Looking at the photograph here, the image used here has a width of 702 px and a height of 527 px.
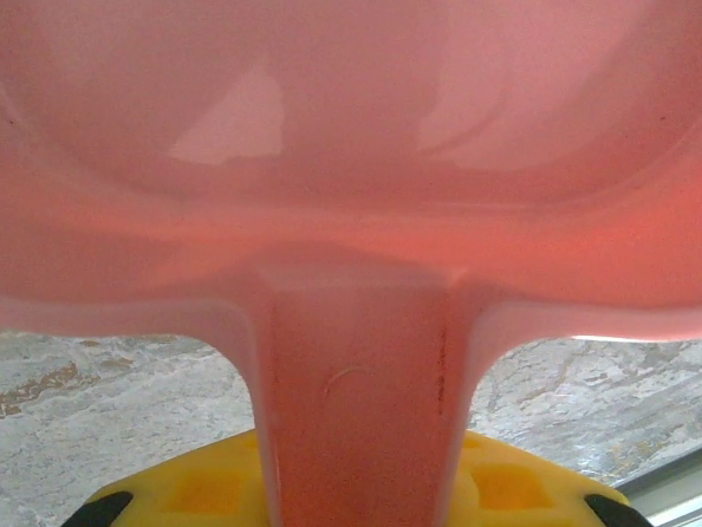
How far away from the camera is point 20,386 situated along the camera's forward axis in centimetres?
13.7

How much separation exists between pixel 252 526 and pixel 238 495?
0.010m

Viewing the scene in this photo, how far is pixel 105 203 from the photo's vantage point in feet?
0.241

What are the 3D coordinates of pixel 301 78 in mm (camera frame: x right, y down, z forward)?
(-8, -30, 76)

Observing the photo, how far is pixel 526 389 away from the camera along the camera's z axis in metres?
0.148

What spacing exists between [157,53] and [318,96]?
27mm

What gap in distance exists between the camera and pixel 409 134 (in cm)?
7.8

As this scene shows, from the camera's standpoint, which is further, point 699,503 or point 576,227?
point 699,503

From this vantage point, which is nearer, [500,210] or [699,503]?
[500,210]

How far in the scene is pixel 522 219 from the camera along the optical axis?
7.4 cm

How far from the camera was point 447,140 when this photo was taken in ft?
0.257

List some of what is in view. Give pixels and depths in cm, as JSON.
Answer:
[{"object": "pink dustpan", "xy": [344, 167], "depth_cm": 7.9}]

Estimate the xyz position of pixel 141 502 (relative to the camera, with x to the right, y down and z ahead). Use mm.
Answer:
(-28, 32, 61)

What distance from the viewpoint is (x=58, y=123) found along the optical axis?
76 millimetres

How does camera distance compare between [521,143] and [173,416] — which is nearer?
[521,143]

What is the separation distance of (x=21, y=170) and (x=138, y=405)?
0.095m

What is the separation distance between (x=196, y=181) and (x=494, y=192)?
0.050 metres

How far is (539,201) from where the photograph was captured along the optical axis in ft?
0.251
